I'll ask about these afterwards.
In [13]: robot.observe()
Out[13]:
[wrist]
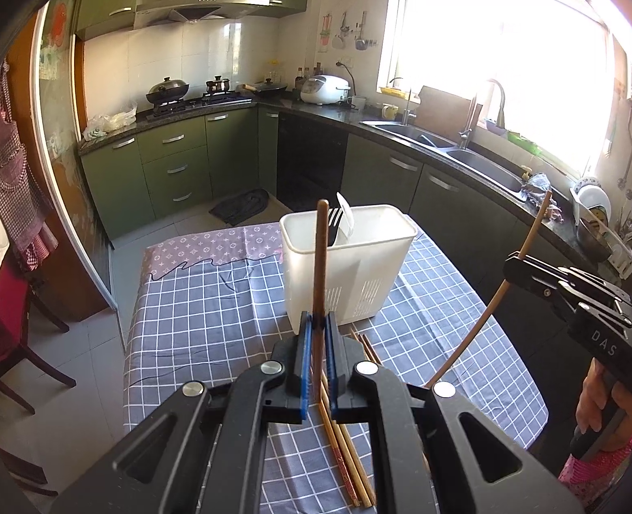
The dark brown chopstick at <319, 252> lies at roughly 11.0 cm from the camera.
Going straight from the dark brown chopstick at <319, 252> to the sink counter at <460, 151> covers 120.7 cm.
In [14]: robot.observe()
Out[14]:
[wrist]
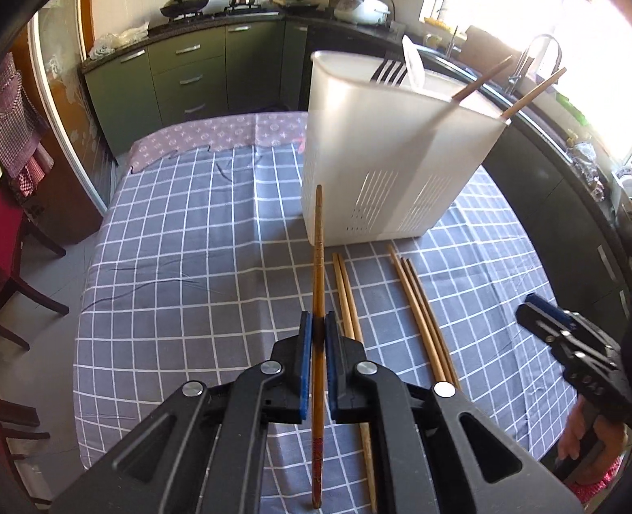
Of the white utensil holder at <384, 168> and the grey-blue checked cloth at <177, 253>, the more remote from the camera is the grey-blue checked cloth.
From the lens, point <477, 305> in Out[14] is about 22.2 cm away.
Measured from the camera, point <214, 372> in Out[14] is 16.6 cm away.
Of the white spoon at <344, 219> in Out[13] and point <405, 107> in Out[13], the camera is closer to the white spoon at <344, 219> in Out[13].
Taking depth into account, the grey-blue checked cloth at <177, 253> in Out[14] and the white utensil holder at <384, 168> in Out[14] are 19.5 cm apart.
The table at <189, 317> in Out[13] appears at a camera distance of 33.2 cm.
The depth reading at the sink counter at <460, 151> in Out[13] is 96.8 cm.
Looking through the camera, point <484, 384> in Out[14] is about 17.8 cm away.
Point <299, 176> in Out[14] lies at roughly 28.1 cm from the camera.
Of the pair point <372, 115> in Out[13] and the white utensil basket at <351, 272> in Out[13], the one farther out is point <372, 115> in Out[13].
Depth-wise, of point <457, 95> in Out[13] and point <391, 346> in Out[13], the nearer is point <391, 346> in Out[13].
